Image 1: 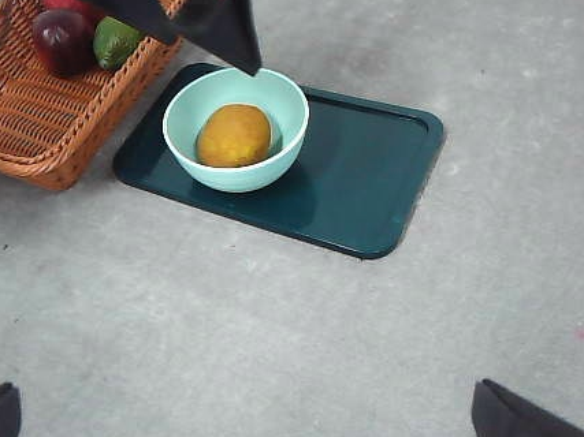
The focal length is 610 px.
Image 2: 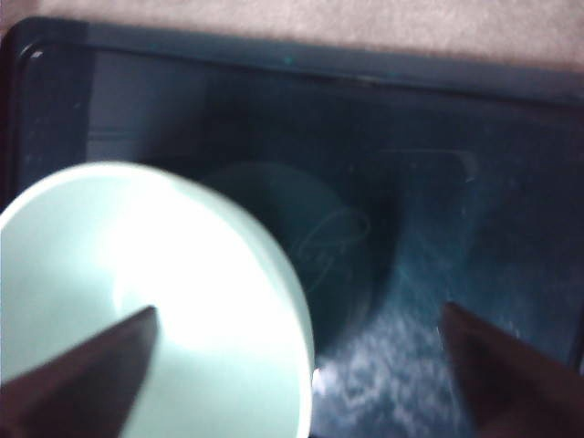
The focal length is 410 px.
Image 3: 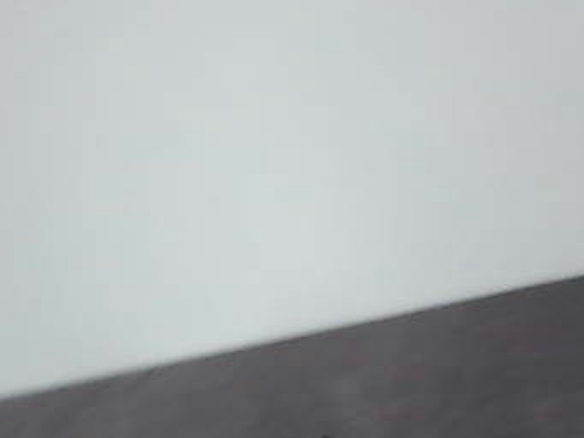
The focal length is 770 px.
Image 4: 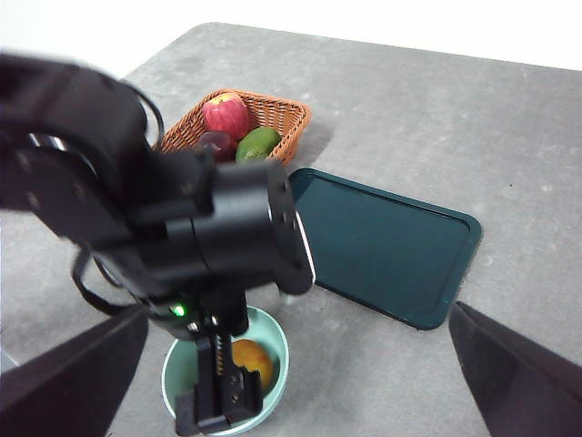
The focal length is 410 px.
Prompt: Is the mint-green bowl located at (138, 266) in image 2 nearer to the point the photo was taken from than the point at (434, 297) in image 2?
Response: Nope.

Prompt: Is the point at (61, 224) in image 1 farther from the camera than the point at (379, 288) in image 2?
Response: Yep.

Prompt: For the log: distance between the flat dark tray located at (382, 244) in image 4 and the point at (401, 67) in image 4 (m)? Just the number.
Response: 0.400

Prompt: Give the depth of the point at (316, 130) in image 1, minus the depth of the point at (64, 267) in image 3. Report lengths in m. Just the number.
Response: -0.328

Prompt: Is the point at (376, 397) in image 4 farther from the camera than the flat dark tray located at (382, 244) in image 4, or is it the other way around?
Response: flat dark tray located at (382, 244) in image 4

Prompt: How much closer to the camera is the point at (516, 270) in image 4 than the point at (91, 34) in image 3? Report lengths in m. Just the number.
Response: 0.323

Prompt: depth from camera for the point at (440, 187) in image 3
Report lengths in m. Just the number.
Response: 0.756

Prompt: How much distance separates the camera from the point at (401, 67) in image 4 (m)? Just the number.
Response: 0.745

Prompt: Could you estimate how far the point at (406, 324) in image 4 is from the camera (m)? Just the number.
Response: 0.433

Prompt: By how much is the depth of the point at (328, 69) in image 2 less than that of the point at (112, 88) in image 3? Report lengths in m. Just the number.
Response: 0.644

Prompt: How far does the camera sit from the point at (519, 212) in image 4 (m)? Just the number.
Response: 0.501

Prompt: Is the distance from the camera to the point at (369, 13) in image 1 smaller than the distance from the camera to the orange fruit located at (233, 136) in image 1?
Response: Nope.

